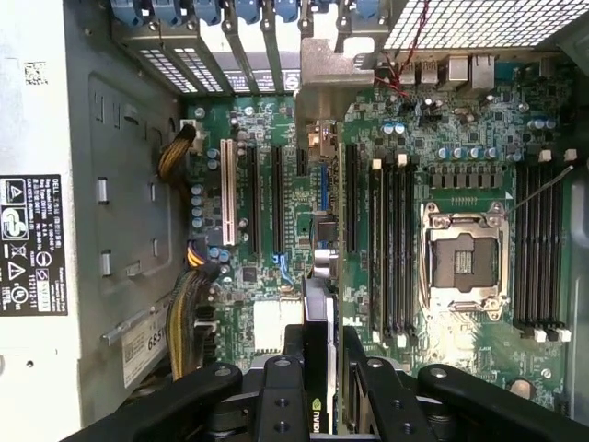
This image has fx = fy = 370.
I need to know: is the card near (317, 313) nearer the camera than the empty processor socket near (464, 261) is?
Yes
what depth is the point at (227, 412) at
0.100 m
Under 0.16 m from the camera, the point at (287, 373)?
Yes
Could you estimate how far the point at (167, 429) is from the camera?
0.086 m
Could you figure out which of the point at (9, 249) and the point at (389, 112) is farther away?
The point at (389, 112)
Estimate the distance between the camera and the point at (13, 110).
0.160 m
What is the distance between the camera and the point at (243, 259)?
0.310 m
